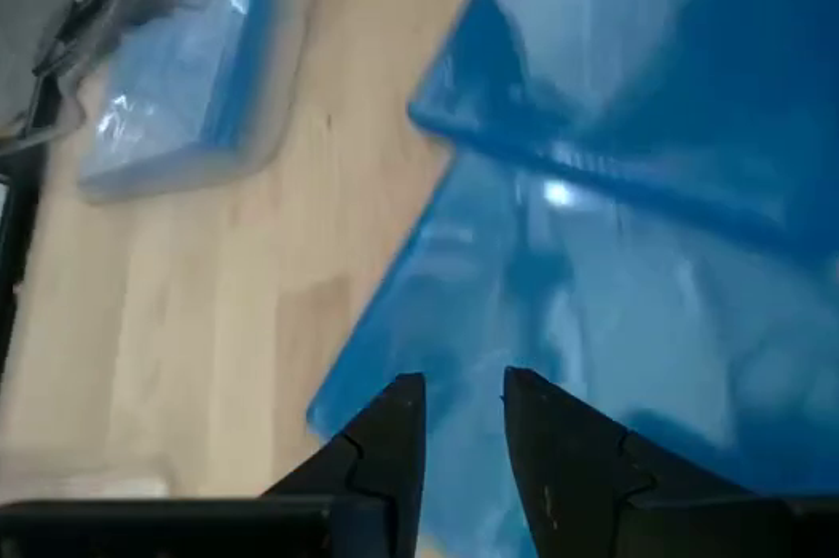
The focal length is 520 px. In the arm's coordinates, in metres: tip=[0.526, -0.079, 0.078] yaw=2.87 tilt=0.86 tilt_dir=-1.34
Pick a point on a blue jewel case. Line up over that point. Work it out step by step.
Blue jewel case: pixel (568, 319)
Where the gripper would land: (553, 421)
Gap right in the picture ≈ 0.010 m
Gap up in the picture ≈ 0.033 m
Picture right, in the arm's axes = (cos(yaw), sin(yaw)) = (cos(2.87), sin(2.87)) = (-0.963, 0.268)
Picture up, in the arm's axes = (-sin(yaw), cos(yaw)) = (-0.268, -0.963)
Move = gap right × picture right + gap up × picture up = 0.010 × (-0.963, 0.268) + 0.033 × (-0.268, -0.963) = (-0.018, -0.029) m
Target = tip + move = (0.526, -0.079) + (-0.018, -0.029) = (0.508, -0.108) m
Distance to move = √((-0.018)² + (-0.029)²) = 0.034 m
Lined up to begin with (within 0.02 m)? 0.034 ≥ 0.02, so no
